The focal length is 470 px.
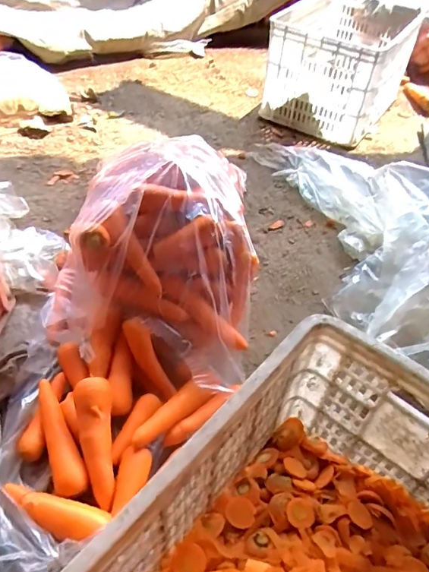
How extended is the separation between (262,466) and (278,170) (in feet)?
2.68

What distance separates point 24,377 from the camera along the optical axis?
787mm

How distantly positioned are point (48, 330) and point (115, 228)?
22.5cm

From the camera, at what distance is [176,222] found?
0.80 meters

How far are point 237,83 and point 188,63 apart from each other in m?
0.21

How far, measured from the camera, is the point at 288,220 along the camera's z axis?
3.764ft

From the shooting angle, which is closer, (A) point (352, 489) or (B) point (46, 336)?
(A) point (352, 489)

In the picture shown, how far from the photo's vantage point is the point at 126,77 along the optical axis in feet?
5.29

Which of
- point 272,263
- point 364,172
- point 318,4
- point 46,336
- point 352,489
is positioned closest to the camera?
point 352,489

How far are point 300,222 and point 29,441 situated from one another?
0.77 meters

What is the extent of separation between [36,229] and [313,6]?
1.08 metres

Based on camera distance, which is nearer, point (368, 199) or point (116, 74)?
point (368, 199)

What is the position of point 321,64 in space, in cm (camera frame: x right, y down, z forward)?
(29.6, -61.0, 130.4)

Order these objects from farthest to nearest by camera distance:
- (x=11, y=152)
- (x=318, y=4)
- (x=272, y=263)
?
(x=318, y=4) > (x=11, y=152) > (x=272, y=263)

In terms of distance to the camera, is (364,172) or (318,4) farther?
(318,4)

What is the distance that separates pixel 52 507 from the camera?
635mm

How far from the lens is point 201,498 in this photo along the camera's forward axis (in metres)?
0.53

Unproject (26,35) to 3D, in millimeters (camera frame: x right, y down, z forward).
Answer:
(-587, -782, 1504)

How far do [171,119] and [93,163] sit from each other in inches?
12.73

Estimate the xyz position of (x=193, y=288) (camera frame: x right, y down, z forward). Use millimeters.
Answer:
(-35, 4, 793)

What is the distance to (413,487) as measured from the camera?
630mm

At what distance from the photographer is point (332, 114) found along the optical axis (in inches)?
53.34

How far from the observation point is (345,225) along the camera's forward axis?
111.4cm
